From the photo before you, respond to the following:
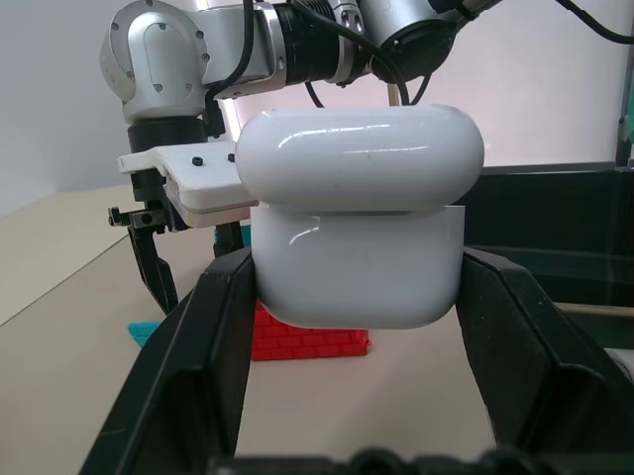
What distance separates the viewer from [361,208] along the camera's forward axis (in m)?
0.080

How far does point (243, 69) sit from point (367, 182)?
0.208 m

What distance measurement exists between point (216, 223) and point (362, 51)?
0.174 metres

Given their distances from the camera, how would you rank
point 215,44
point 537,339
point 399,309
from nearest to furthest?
point 537,339 → point 399,309 → point 215,44

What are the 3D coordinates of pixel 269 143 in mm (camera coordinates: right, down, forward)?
(-9, -18, 74)

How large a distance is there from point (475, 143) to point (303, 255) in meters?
0.042

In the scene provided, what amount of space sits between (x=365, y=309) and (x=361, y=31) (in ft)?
0.809

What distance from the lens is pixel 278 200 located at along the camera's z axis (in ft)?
0.261

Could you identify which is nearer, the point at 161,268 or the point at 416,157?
the point at 416,157

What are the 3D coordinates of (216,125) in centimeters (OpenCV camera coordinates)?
(-6.6, -7.5, 25.4)

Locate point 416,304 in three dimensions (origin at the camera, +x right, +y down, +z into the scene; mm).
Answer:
(22, 14, 87)

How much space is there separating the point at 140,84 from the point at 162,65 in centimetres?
1.7

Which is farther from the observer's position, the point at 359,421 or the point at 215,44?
the point at 215,44

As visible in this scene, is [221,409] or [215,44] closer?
[221,409]

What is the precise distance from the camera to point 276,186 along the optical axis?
0.076m

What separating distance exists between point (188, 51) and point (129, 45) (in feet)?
0.105

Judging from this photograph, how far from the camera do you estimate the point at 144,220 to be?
23.7cm

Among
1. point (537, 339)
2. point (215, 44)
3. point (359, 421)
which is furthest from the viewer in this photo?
point (215, 44)

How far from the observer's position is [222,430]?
0.220 feet

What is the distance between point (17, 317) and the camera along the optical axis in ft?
1.092

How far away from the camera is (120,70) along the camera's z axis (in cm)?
21.5

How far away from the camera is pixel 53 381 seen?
9.46 inches

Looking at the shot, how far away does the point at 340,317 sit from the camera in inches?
3.53
